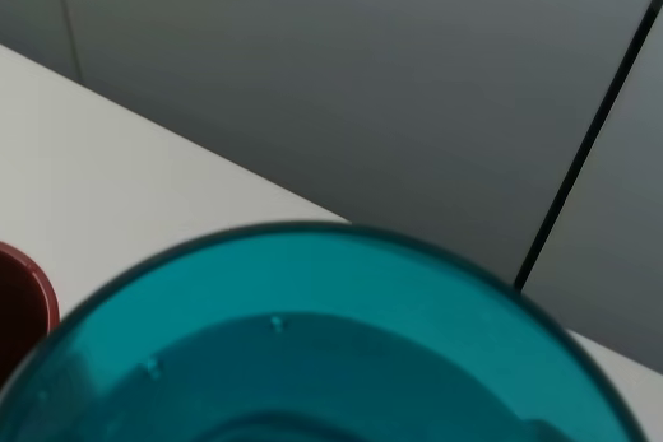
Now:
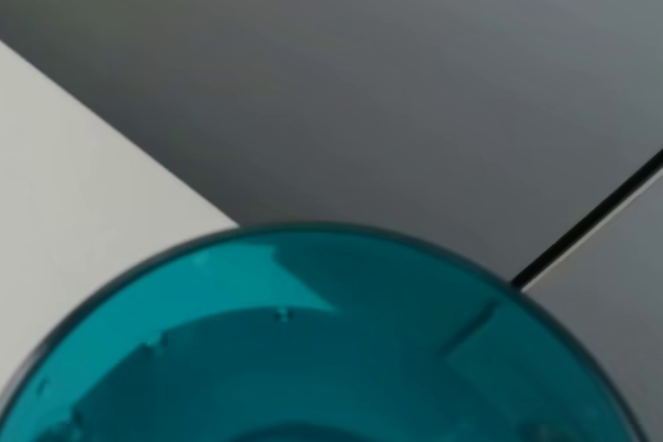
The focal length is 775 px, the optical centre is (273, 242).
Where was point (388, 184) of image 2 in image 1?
[420, 150]
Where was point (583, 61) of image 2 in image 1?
[529, 6]
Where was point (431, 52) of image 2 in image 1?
[419, 32]
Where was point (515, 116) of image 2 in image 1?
[495, 64]
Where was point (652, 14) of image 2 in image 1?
out of view
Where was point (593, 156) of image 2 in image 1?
[563, 79]
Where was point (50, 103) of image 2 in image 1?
[140, 120]
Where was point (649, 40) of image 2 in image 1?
out of view
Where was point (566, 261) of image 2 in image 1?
[575, 176]
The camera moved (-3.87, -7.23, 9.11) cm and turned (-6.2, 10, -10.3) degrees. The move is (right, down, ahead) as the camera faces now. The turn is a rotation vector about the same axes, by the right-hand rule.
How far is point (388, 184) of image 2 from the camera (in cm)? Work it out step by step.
Match in image 1: (420, 150)
Lens distortion: small
With the camera's turn undone = (420, 150) rotated by (6.2, -10, 10.3) degrees = (306, 82)
Shift in y = 82 - 184 = -102 px
Pixels from centre = 82 - 242 = -160 px
Depth = (focal length · move down - pixels from centre · move ahead) / shift = (775 · (-7.23) - (-160) · 9.11) / (-102) = (-5603.25 - (-1457.6)) / (-102) = -4145.65 / (-102) = 40.6 cm
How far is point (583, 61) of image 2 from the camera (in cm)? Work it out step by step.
Match in image 1: (529, 6)
Lens distortion: small
With the camera's turn undone = (529, 6) rotated by (6.2, -10, 10.3) degrees = (437, -38)
Shift in x = 437 - 583 = -146 px
Pixels from centre = 437 - 273 = 164 px
Depth = (focal length · move right - pixels from centre · move ahead) / shift = (775 · (-3.87) - 164 · 9.11) / (-146) = (-2999.25 - 1494.04) / (-146) = -4493.29 / (-146) = 30.8 cm
